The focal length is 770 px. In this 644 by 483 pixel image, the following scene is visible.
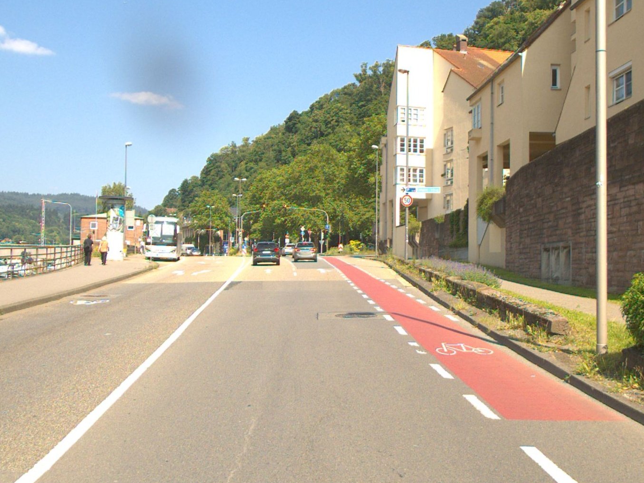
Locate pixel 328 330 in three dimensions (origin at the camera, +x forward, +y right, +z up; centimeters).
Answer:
(1307, 12, -144)

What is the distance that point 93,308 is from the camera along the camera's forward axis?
59.4 ft

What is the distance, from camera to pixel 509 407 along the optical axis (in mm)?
7140

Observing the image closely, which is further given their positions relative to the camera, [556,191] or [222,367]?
[556,191]

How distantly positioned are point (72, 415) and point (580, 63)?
86.0 ft

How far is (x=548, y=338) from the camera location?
11074 mm

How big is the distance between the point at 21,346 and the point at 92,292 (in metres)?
13.6

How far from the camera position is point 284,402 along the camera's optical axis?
7.31 m

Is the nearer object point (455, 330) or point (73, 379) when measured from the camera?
point (73, 379)

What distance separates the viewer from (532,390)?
8.06m

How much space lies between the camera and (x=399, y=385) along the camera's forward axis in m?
8.19

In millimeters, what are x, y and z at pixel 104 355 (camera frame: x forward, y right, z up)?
(10511, -2998, -1488)

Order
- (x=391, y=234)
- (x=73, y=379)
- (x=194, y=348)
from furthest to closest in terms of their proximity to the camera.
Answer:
(x=391, y=234), (x=194, y=348), (x=73, y=379)

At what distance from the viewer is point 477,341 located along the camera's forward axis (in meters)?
11.9

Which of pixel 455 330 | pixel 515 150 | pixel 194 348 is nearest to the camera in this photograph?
pixel 194 348

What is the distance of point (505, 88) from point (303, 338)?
95.8 ft

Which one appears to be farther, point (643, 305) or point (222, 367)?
point (222, 367)

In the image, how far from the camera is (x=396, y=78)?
238ft

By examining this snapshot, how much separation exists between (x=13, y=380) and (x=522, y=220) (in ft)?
72.6

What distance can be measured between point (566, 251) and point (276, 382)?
16.3 metres

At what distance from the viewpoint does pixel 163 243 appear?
62772 millimetres

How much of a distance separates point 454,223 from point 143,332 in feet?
134

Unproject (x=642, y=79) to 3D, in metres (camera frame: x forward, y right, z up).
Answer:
(23.93, 9.88, 4.77)
